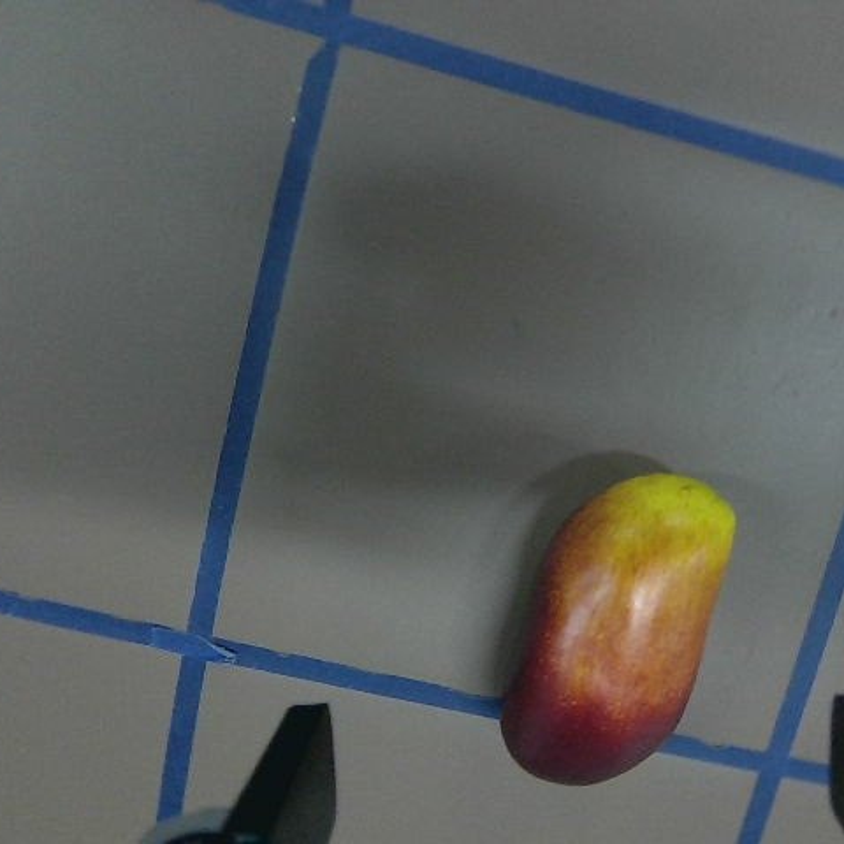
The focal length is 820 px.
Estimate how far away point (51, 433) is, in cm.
27.5
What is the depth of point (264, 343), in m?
0.275
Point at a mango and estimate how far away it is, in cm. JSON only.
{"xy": [635, 567], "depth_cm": 26.9}
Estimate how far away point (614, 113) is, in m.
0.263
